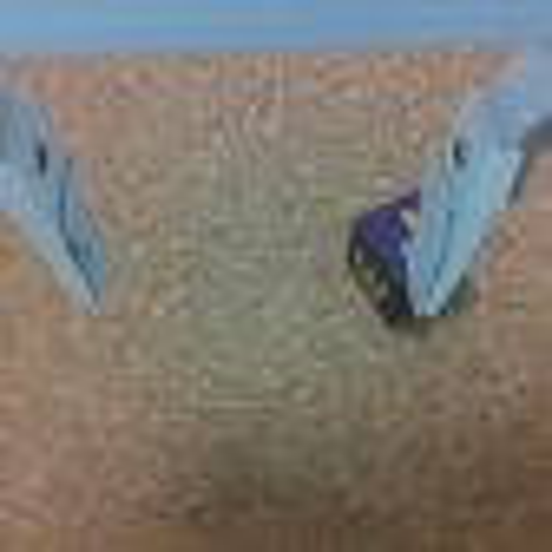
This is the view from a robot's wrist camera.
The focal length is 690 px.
If you measured from the camera, would pixel (430, 377) or pixel (174, 207) be closer?
pixel (430, 377)

Tell me how far into the scene pixel (502, 371) sits, measured from the camera. Roughly is fine. Say it as you would aloud.
twenty-eight centimetres

Pixel (338, 483) from pixel (430, 121), distance? Roughly is fine. Say it as you would aloud.
eighteen centimetres

How far is pixel (187, 128) from where the picture was taken? Roughly is fine. Say it as you would aloud.
thirty-five centimetres

What is the distance between the camera and pixel (430, 121)? Roughly is fine. Say it as you would aloud.
thirty-five centimetres

need distance pixel (502, 371) to pixel (187, 128)
Roughly is fine. Say it as you would aloud.
nineteen centimetres

